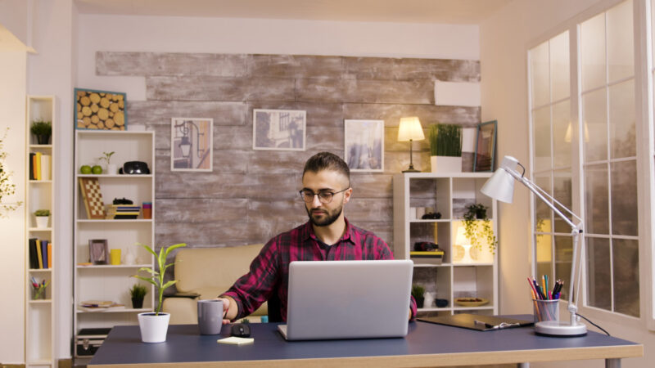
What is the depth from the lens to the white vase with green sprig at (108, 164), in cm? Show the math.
Opposite edges: (108, 151), (108, 174)
True span across the line of sight ≈ 19.3 cm
Span in pixels = 174 - 151 = 23 px
Focal length ≈ 630 px
Distance = focal length × true span / span in pixels = 630 × 19.3 / 23 = 528.7 cm
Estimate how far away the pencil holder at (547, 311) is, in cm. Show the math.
Opposite edges: (533, 310), (559, 310)
True span across the line of sight ≈ 9.3 cm
Span in pixels = 559 - 533 = 26 px
Distance = focal length × true span / span in pixels = 630 × 9.3 / 26 = 225.3 cm
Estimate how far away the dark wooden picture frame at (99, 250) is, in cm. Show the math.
Opposite edges: (98, 239), (98, 265)
True span across the line of sight ≈ 21.3 cm
Span in pixels = 265 - 239 = 26 px
Distance = focal length × true span / span in pixels = 630 × 21.3 / 26 = 516.1 cm
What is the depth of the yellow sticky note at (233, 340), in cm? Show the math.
Opposite edges: (218, 339), (253, 341)
True span across the line of sight ≈ 11.4 cm
Span in pixels = √((253 - 218)² + (341 - 339)²) = 35 px
Distance = focal length × true span / span in pixels = 630 × 11.4 / 35 = 205.2 cm
